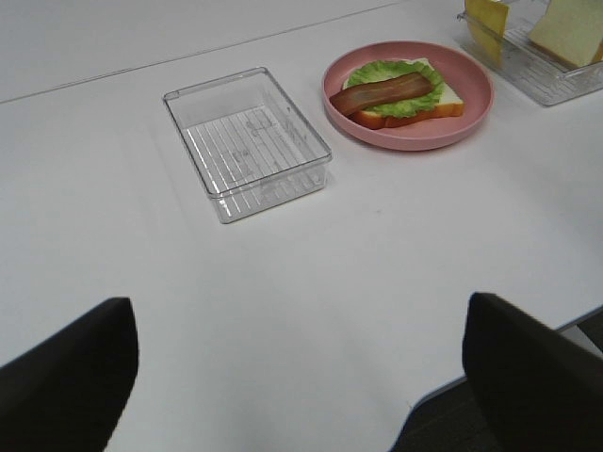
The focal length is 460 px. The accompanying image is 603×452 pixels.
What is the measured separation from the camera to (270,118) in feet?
1.949

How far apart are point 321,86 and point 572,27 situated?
34.0cm

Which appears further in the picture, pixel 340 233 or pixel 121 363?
pixel 340 233

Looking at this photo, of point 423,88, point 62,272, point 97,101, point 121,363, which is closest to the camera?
point 121,363

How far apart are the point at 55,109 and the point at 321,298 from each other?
0.454 m

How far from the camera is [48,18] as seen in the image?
80.4cm

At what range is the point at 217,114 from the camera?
1.956 feet

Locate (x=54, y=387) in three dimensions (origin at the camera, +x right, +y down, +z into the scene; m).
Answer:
(-0.043, 0.032, 0.083)

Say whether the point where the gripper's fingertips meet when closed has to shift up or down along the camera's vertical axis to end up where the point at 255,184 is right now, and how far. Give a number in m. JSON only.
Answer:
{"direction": "up", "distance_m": 0.052}

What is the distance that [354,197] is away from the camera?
497 mm

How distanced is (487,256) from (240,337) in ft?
0.785

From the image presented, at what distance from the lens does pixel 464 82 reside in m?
0.604

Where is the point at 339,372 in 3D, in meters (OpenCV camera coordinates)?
(0.032, 0.133, 0.370)

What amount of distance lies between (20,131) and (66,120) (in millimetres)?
56

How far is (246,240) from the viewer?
46.3cm

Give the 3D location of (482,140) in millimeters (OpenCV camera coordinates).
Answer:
(216, -76, 549)

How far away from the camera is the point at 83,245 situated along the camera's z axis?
1.530ft

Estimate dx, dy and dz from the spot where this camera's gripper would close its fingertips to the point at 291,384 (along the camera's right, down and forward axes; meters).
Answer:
(-0.006, 0.108, 0.243)

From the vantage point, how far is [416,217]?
474 millimetres

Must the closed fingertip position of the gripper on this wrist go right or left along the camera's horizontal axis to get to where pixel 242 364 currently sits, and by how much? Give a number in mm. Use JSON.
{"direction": "left", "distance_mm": 46}

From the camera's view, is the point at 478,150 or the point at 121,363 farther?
the point at 478,150

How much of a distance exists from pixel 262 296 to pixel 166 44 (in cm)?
48.6

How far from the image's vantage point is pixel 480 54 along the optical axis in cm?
67.2

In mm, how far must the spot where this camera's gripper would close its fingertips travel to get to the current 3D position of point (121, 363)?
43

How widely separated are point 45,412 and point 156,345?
0.331 metres

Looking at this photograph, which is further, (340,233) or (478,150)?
(478,150)

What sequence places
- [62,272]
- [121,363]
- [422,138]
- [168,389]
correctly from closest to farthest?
[121,363], [168,389], [62,272], [422,138]
